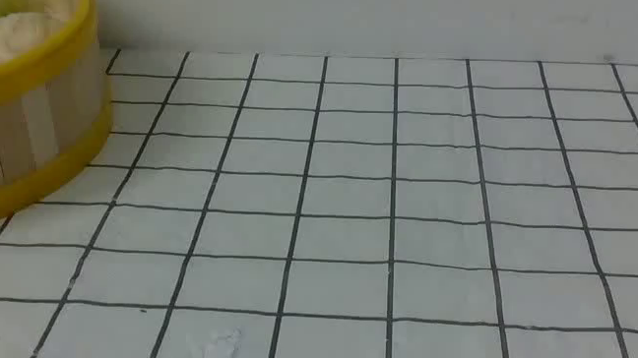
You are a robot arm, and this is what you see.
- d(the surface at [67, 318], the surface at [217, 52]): 292 millimeters
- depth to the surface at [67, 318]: 373 millimeters
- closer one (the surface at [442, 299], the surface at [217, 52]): the surface at [442, 299]
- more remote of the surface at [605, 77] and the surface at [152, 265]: the surface at [605, 77]
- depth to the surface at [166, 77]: 590 millimeters
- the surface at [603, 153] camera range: 502 millimeters
